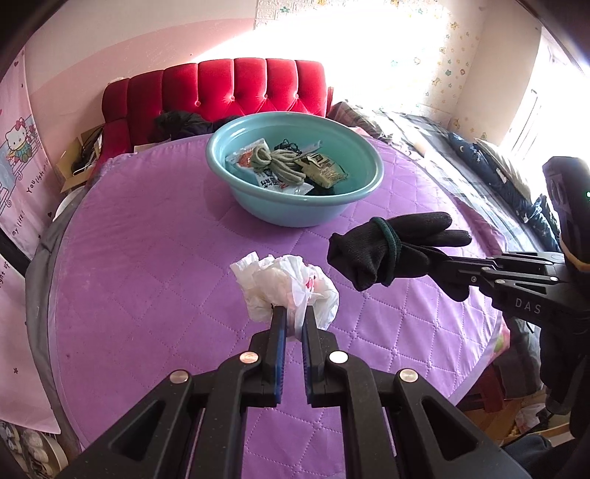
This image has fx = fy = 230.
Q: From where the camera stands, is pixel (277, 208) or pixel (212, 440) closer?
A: pixel (212, 440)
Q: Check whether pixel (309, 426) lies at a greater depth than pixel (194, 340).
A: no
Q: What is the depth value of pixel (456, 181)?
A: 97.3 cm
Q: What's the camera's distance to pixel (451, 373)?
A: 23.0 cm
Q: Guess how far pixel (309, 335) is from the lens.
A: 8.7 cm
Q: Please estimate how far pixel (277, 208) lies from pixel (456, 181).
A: 122.6 cm
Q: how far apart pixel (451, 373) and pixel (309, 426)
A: 21.4 cm
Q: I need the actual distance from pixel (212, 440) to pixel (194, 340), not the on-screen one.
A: 21.8 cm
